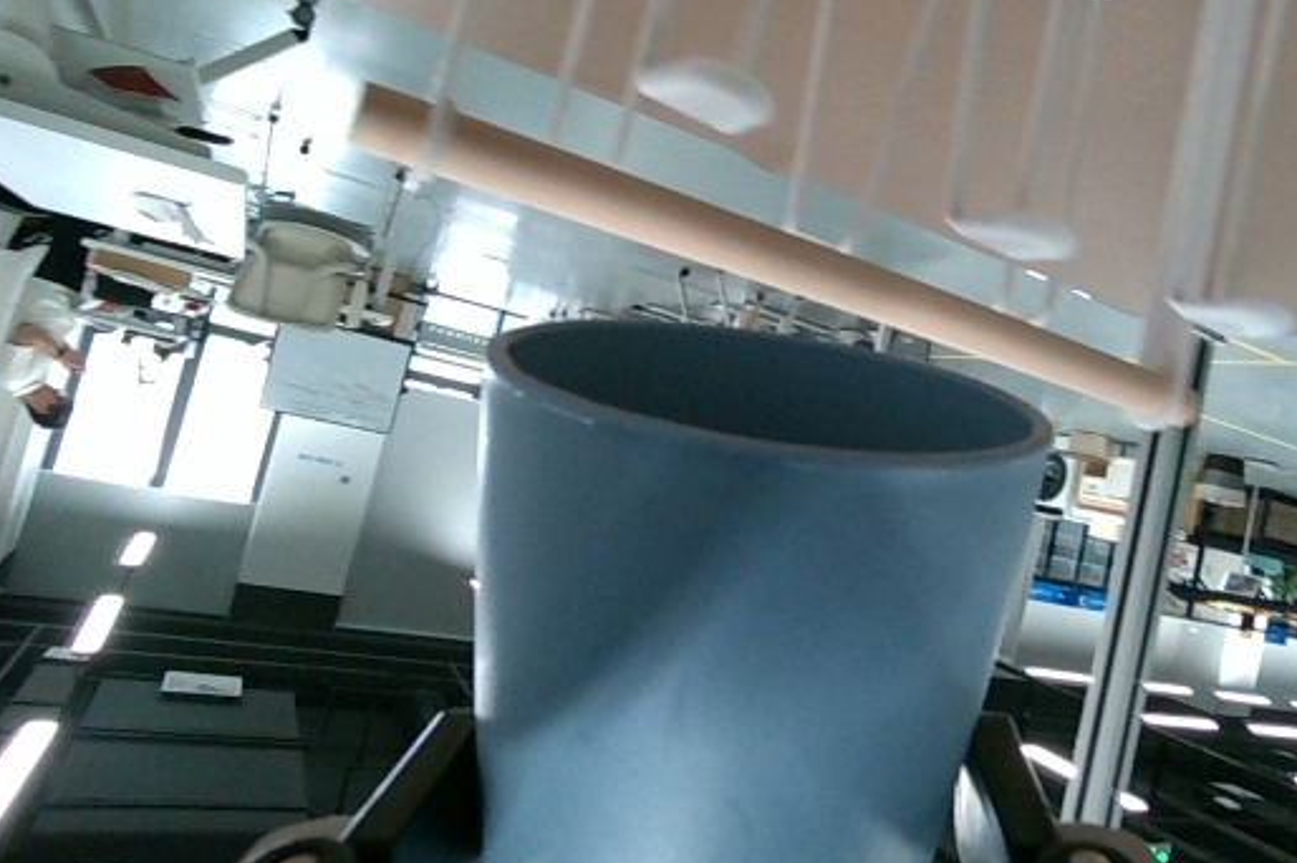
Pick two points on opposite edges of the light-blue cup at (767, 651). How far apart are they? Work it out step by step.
Actual size ≈ 6.5 cm
Edge pixels: (474, 642), (993, 658)
Size in the image = √((993 - 474)² + (658 - 642)²) = 519 px
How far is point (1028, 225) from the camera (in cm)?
20.8
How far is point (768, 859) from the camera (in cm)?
11.1
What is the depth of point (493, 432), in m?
0.112
